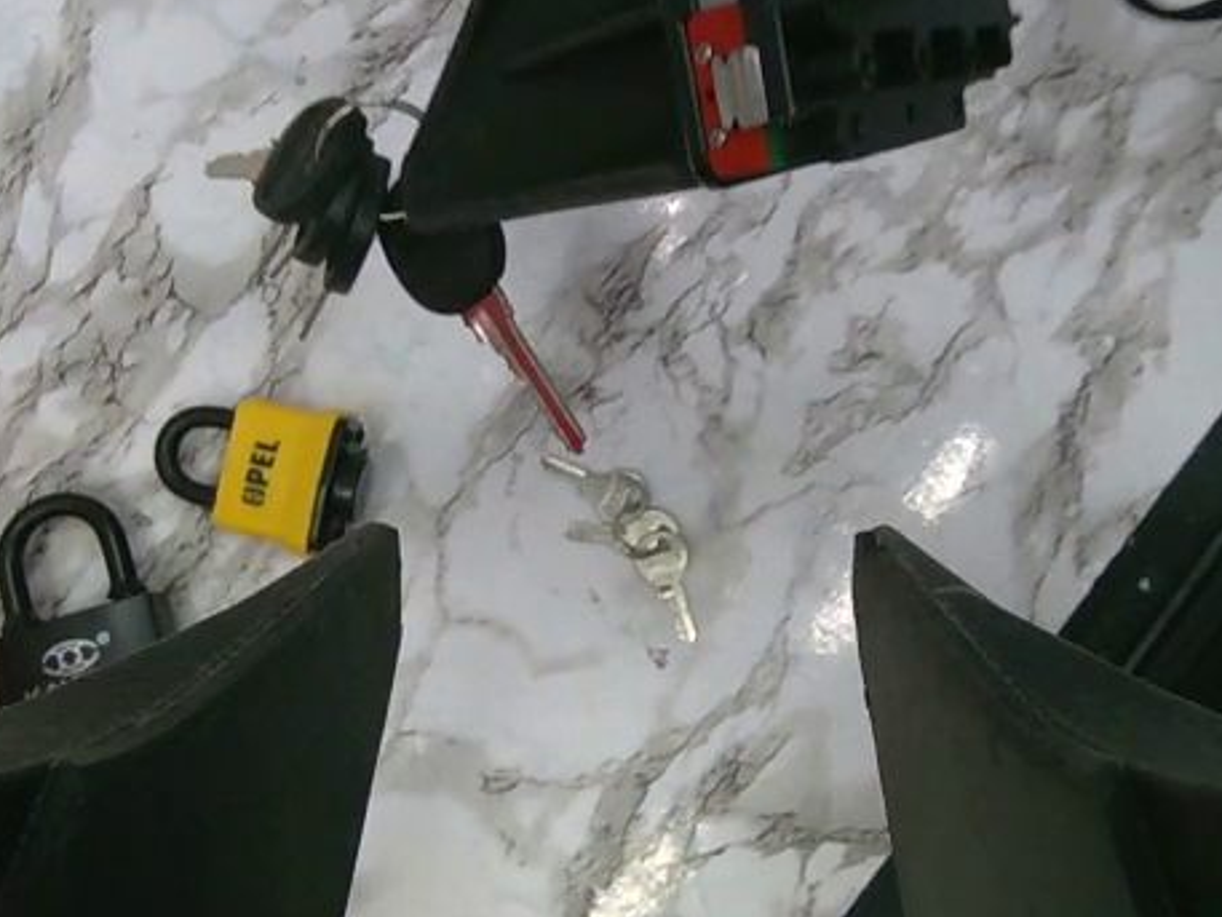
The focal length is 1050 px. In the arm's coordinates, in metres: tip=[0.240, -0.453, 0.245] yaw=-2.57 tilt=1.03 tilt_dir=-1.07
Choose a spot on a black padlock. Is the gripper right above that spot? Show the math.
Black padlock: at (38, 653)
Going straight down, the gripper lands at: (583, 569)
Error right in the image ≈ -0.170 m
Error up in the image ≈ -0.025 m
Image right, in the arm's axes = (cos(yaw), sin(yaw)) = (cos(-2.57), sin(-2.57)) = (-0.841, -0.541)
Image up, in the arm's axes = (-sin(yaw), cos(yaw)) = (0.541, -0.841)
Move = error right * image right + error up * image up = -0.170 * (-0.841, -0.541) + (-0.025) * (0.541, -0.841) = (0.129, 0.113) m
Target = tip + move = (0.240, -0.453) + (0.129, 0.113) = (0.369, -0.340) m
Length of the move = sqrt(0.129^2 + 0.113^2) = 0.171 m
Lined up (within 0.02 m)? 0.171 >= 0.02, so no
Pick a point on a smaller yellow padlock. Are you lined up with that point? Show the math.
Smaller yellow padlock: at (295, 466)
Going straight down, the gripper lands at: (583, 569)
Error right in the image ≈ -0.093 m
Error up in the image ≈ 0.033 m
Image right, in the arm's axes = (cos(yaw), sin(yaw)) = (cos(-2.57), sin(-2.57)) = (-0.841, -0.541)
Image up, in the arm's axes = (-sin(yaw), cos(yaw)) = (0.541, -0.841)
Move = error right * image right + error up * image up = -0.093 * (-0.841, -0.541) + 0.033 * (0.541, -0.841) = (0.096, 0.023) m
Target = tip + move = (0.240, -0.453) + (0.096, 0.023) = (0.336, -0.430) m
Length of the move = sqrt(0.096^2 + 0.023^2) = 0.099 m
Lined up (within 0.02 m)? 0.099 >= 0.02, so no
